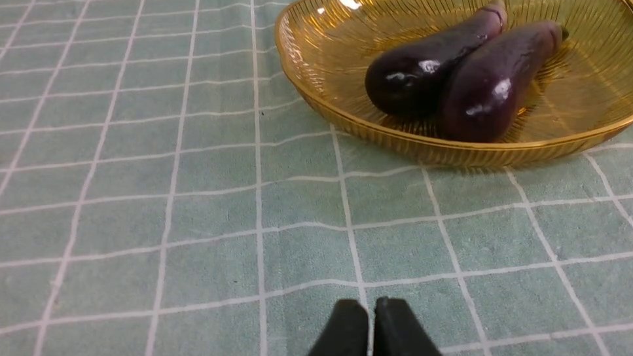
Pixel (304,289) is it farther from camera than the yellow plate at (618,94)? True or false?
False.
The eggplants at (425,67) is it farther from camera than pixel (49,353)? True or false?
True.
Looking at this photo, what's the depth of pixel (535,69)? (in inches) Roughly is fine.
~14 inches.
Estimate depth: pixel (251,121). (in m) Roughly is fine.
~0.39 metres.
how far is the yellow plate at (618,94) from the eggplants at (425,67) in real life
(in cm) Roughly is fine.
~13 centimetres.
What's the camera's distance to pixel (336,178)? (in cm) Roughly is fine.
~34 centimetres.
